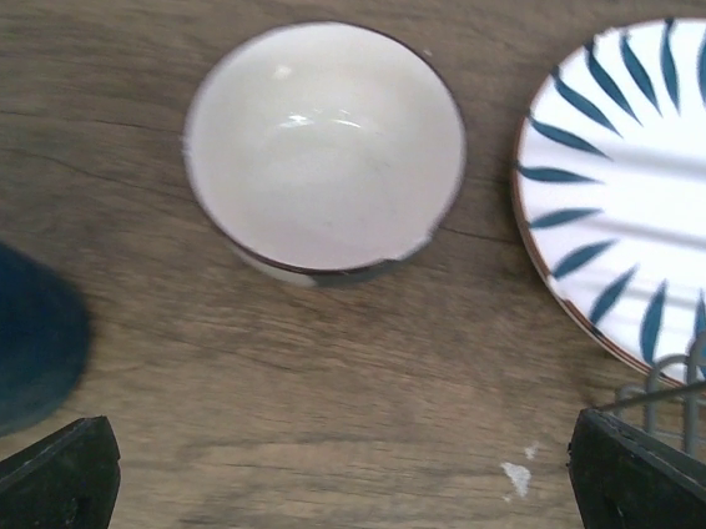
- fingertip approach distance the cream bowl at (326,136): 18.5 centimetres
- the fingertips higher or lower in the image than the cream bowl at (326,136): lower
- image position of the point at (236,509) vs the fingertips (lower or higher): lower
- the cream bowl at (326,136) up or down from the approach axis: up
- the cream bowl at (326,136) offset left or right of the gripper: left 0.8 centimetres
